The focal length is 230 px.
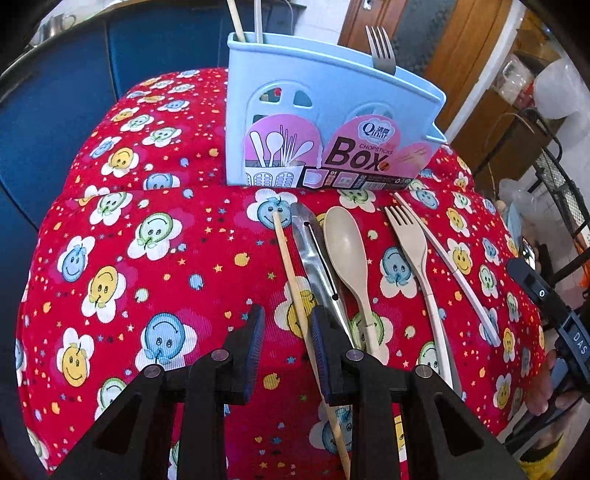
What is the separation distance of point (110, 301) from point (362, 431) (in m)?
0.147

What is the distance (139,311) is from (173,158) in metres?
0.143

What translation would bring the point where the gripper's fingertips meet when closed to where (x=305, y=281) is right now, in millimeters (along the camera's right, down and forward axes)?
(10, -18, 7)

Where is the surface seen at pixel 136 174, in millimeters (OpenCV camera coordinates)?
(-141, -73, 167)

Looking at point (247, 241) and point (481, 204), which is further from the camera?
point (481, 204)

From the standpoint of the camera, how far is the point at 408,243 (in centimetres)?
15.2

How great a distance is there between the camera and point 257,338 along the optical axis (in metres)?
0.098

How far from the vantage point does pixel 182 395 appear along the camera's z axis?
0.065 m

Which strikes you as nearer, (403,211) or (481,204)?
(403,211)

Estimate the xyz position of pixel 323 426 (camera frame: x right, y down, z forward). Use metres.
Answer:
(0.018, 0.094, 0.097)

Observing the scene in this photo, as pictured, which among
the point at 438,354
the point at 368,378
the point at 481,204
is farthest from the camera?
the point at 481,204

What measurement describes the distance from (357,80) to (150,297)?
17.4 cm

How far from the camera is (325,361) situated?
7.7cm

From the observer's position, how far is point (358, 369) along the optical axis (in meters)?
0.070

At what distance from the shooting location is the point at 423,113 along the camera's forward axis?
11.9 cm

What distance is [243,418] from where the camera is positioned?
95 mm

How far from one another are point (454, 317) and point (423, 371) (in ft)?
0.369

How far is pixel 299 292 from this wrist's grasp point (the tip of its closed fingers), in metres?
0.013

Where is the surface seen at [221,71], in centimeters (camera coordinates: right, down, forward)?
(-11.9, -31.8, 29.2)

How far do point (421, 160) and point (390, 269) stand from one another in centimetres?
10.9

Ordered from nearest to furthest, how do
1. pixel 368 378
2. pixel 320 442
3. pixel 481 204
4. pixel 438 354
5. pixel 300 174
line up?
pixel 368 378
pixel 320 442
pixel 438 354
pixel 300 174
pixel 481 204

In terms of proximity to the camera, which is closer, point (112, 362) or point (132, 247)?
point (112, 362)

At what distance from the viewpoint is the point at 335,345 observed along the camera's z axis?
84mm

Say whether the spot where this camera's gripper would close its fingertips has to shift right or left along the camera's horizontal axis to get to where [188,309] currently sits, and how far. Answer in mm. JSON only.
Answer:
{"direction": "left", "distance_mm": 57}

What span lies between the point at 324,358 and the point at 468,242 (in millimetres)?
209

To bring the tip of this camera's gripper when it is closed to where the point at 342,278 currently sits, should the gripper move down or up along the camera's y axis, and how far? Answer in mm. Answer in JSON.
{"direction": "up", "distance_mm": 19}

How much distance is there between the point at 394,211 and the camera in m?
0.169
